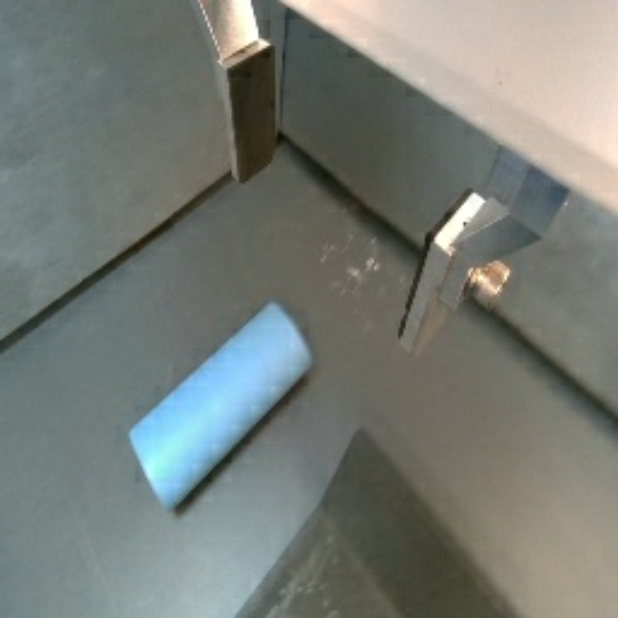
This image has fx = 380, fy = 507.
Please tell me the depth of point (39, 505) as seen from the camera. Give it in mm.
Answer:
213
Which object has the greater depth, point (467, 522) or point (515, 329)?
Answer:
point (515, 329)
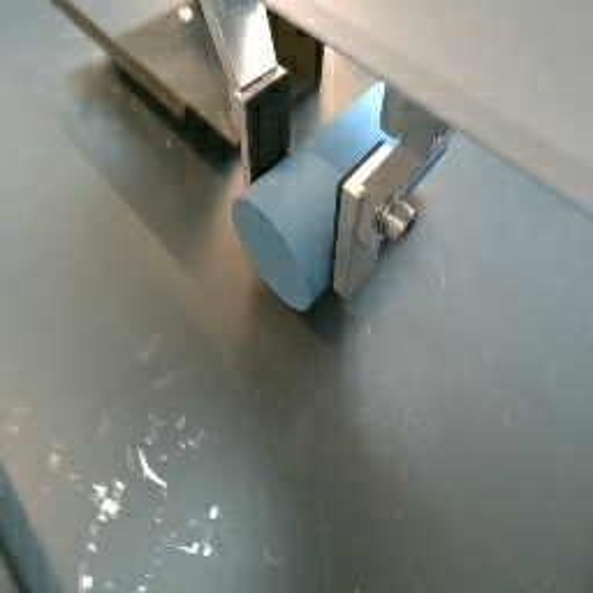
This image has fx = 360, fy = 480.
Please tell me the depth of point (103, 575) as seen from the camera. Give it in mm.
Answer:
112
